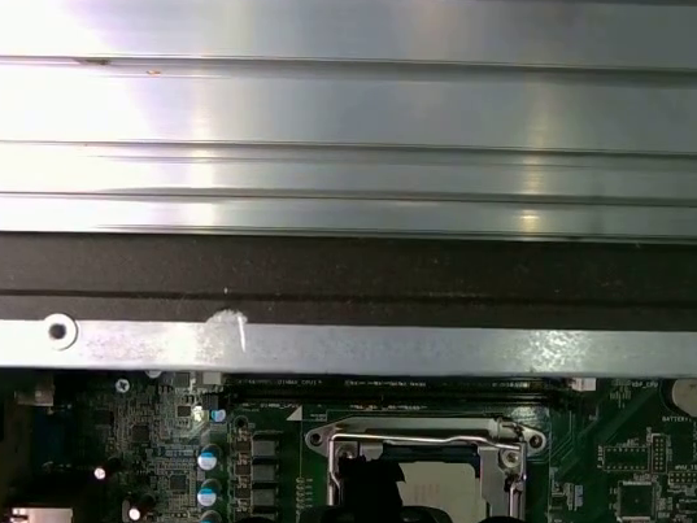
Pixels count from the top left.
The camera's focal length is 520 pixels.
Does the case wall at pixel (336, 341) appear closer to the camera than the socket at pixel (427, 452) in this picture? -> Yes
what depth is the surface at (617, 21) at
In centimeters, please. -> Approximately 24.7 centimeters
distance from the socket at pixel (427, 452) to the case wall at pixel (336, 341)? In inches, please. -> Approximately 6.4 inches
